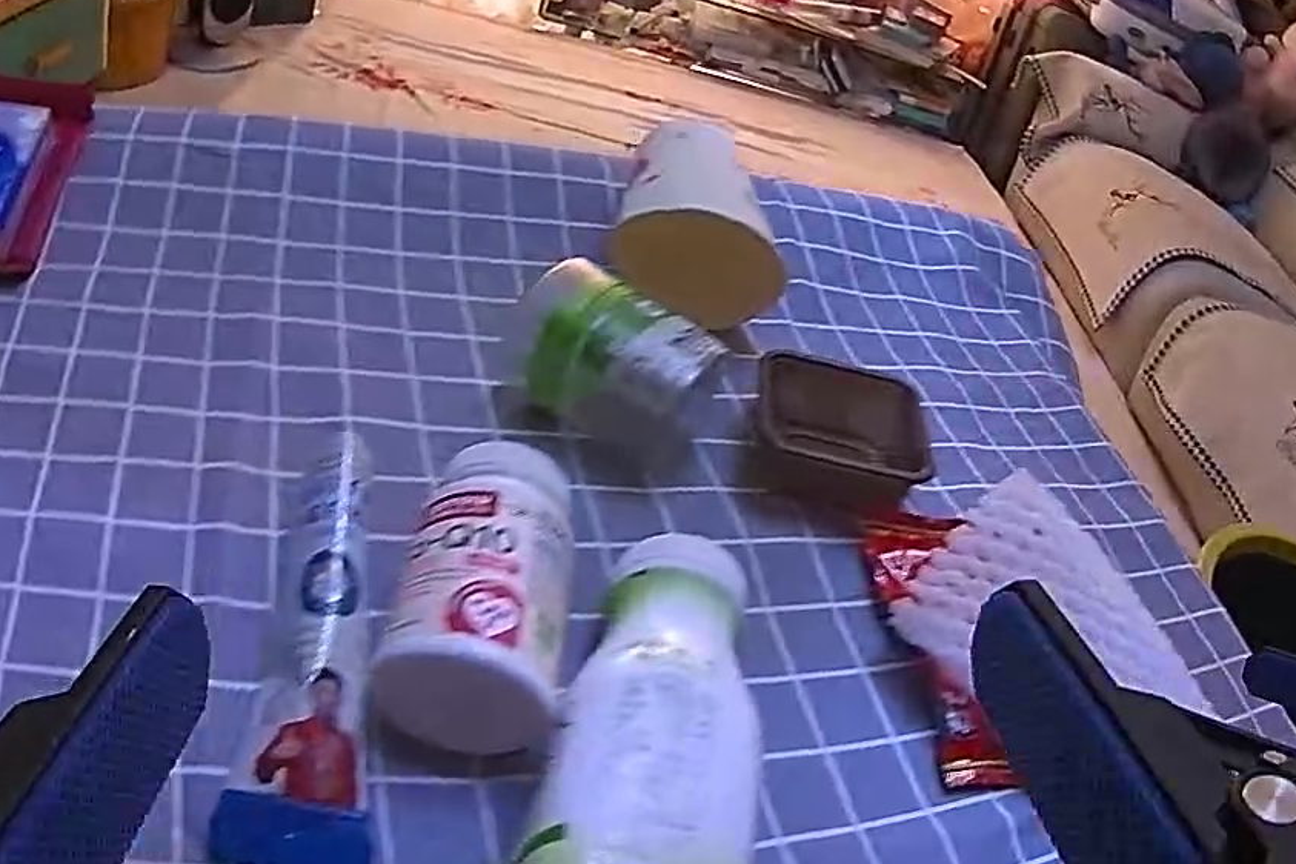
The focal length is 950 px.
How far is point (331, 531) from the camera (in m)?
0.248
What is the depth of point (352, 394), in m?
0.341
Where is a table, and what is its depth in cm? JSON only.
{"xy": [5, 312], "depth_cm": 32.3}
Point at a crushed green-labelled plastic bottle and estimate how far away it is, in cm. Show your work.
Location: (612, 351)
Endpoints: (515, 311), (692, 411)
Size in pixels = √((692 - 515)² + (411 - 311)²) = 203 px
Physical size ≈ 7.3 cm
Depth = focal length · physical size / size in pixels = 950 · 7.3 / 203 = 34.2 cm
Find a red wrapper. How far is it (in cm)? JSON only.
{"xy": [935, 681], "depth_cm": 29.0}
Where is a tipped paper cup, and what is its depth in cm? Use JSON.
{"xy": [692, 228], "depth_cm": 39.2}
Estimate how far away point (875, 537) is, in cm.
33.7
